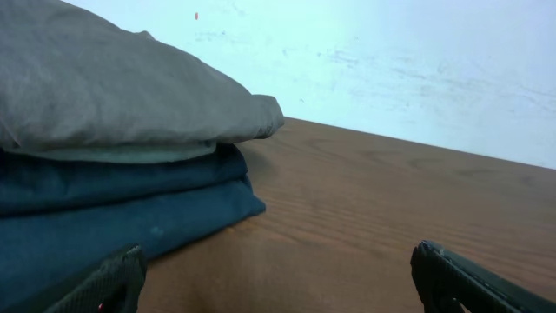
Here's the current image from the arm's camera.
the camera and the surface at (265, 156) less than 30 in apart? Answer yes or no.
yes
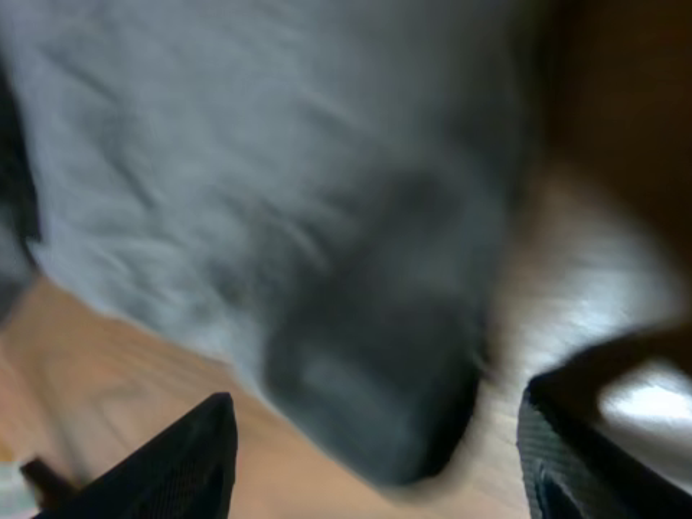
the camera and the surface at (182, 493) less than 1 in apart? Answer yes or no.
no
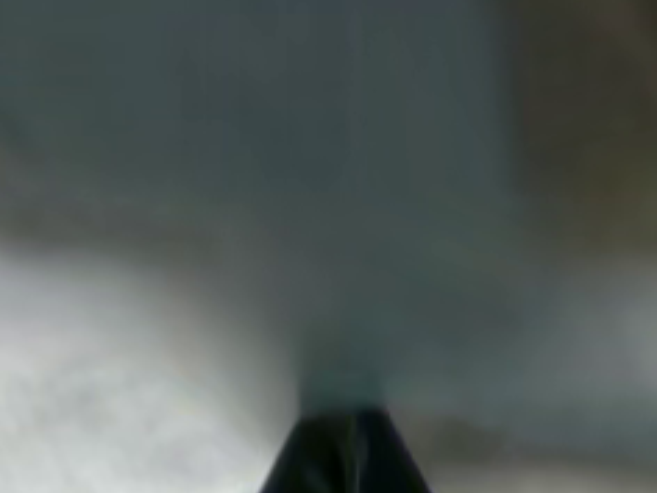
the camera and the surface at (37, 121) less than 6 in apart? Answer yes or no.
yes
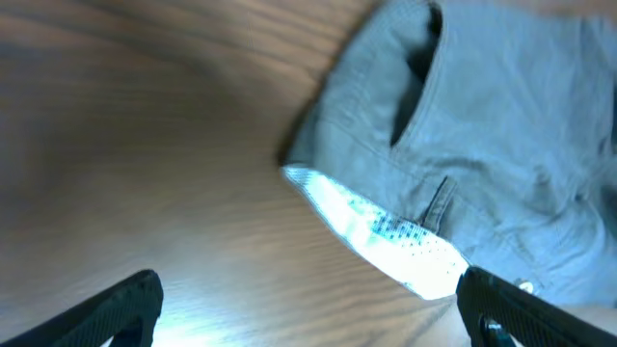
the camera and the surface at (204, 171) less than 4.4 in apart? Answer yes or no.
no
